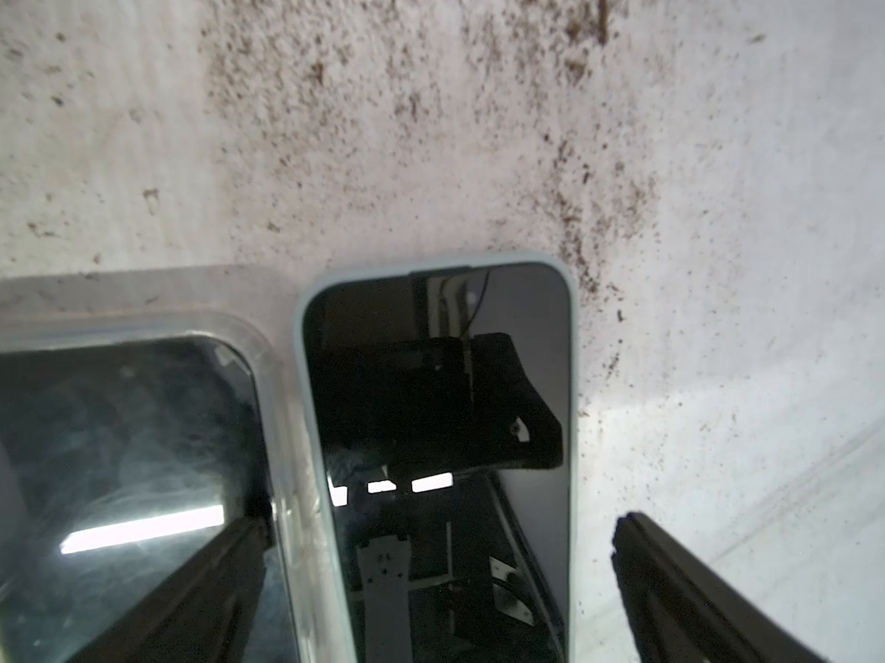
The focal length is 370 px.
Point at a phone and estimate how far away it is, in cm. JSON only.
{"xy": [433, 351], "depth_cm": 10.5}
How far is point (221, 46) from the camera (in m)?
0.088
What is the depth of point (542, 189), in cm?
11.0
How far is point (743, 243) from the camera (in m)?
0.127
